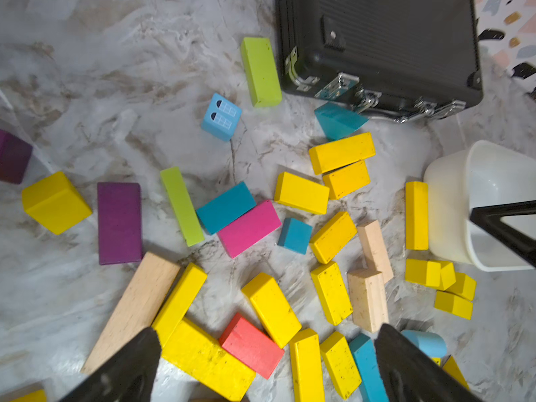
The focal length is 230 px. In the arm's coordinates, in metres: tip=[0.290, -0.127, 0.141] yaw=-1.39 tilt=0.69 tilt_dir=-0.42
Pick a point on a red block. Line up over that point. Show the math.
Red block: pixel (245, 342)
Spot straight below the gripper: (208, 277)
Offset right in the picture ~ 0.033 m
Offset up in the picture ~ -0.056 m
Picture right, in the arm's axes = (cos(yaw), sin(yaw)) = (cos(-1.39), sin(-1.39)) = (0.180, -0.984)
Picture up, in the arm's axes = (-sin(yaw), cos(yaw)) = (0.984, 0.180)
Move = offset right * picture right + offset up * picture up = 0.033 * (0.180, -0.984) + (-0.056) * (0.984, 0.180) = (-0.049, -0.043) m
Target = tip + move = (0.290, -0.127) + (-0.049, -0.043) = (0.241, -0.170) m
Length of the move = sqrt((-0.049)**2 + (-0.043)**2) = 0.065 m
Lined up before moving (within 0.02 m)? 0.065 >= 0.02, so no
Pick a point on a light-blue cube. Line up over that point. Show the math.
Light-blue cube: pixel (220, 118)
Spot straight below the gripper: (208, 277)
Offset right in the picture ~ 0.004 m
Offset up in the picture ~ 0.139 m
Picture right, in the arm's axes = (cos(yaw), sin(yaw)) = (cos(-1.39), sin(-1.39)) = (0.180, -0.984)
Picture up, in the arm's axes = (-sin(yaw), cos(yaw)) = (0.984, 0.180)
Move = offset right * picture right + offset up * picture up = 0.004 * (0.180, -0.984) + 0.139 * (0.984, 0.180) = (0.137, 0.021) m
Target = tip + move = (0.290, -0.127) + (0.137, 0.021) = (0.427, -0.106) m
Length of the move = sqrt(0.137**2 + 0.021**2) = 0.139 m
Lined up before moving (within 0.02 m)? 0.139 >= 0.02, so no
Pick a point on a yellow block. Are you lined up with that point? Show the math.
Yellow block: pixel (55, 204)
Spot straight below the gripper: (208, 277)
Offset right in the picture ~ -0.111 m
Offset up in the picture ~ 0.060 m
Picture right, in the arm's axes = (cos(yaw), sin(yaw)) = (cos(-1.39), sin(-1.39)) = (0.180, -0.984)
Picture up, in the arm's axes = (-sin(yaw), cos(yaw)) = (0.984, 0.180)
Move = offset right * picture right + offset up * picture up = -0.111 * (0.180, -0.984) + 0.060 * (0.984, 0.180) = (0.039, 0.120) m
Target = tip + move = (0.290, -0.127) + (0.039, 0.120) = (0.329, -0.007) m
Length of the move = sqrt(0.039**2 + 0.120**2) = 0.126 m
Lined up (within 0.02 m)? 0.126 >= 0.02, so no
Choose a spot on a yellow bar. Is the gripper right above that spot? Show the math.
Yellow bar: pixel (328, 242)
Spot straight below the gripper: (208, 277)
Offset right in the picture ~ 0.128 m
Offset up in the picture ~ 0.029 m
Picture right, in the arm's axes = (cos(yaw), sin(yaw)) = (cos(-1.39), sin(-1.39)) = (0.180, -0.984)
Picture up, in the arm's axes = (-sin(yaw), cos(yaw)) = (0.984, 0.180)
Move = offset right * picture right + offset up * picture up = 0.128 * (0.180, -0.984) + 0.029 * (0.984, 0.180) = (0.052, -0.121) m
Target = tip + move = (0.290, -0.127) + (0.052, -0.121) = (0.342, -0.248) m
Length of the move = sqrt(0.052**2 + (-0.121)**2) = 0.132 m
Lined up (within 0.02 m)? 0.132 >= 0.02, so no
